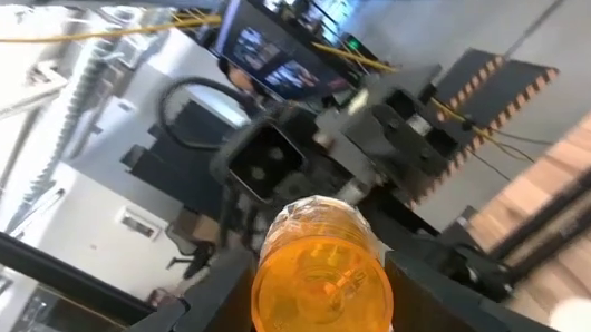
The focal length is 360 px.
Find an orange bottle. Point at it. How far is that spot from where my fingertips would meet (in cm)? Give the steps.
Where the fingertips would meet: at (322, 265), depth: about 10.9 cm
Orange bottle: at (323, 292), depth: about 9.2 cm
Forward = object depth - fingertip depth = 9.2 - 10.9 = -1.7 cm
Right of the fingertips: about -0.1 cm
Down from the fingertips: about 0.4 cm
Straight-line distance = sqrt(forward^2 + right^2 + down^2) = sqrt((-1.7)^2 + (-0.1)^2 + 0.4^2) = 1.7 cm
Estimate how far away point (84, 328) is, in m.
4.262
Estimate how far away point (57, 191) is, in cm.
435.5
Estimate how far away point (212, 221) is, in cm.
465.7
